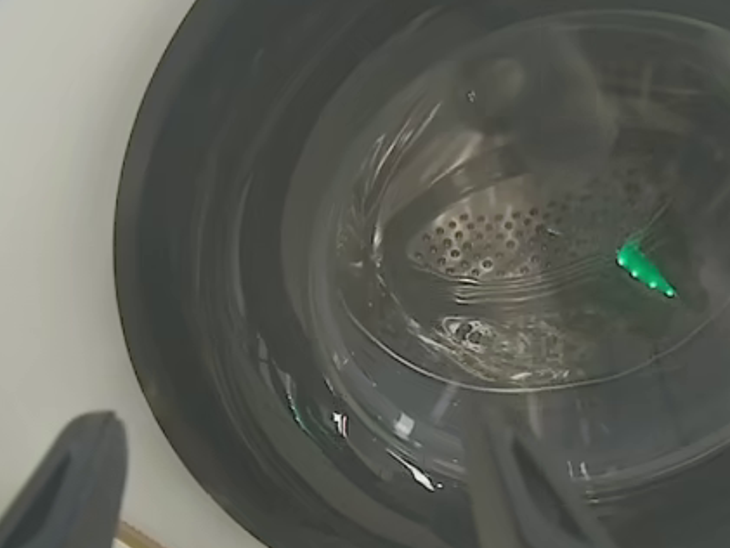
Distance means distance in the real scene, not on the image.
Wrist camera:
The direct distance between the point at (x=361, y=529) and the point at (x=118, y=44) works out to 12 in.
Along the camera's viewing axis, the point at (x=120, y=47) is 15 in out.
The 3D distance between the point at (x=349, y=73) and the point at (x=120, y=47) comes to 4 in.
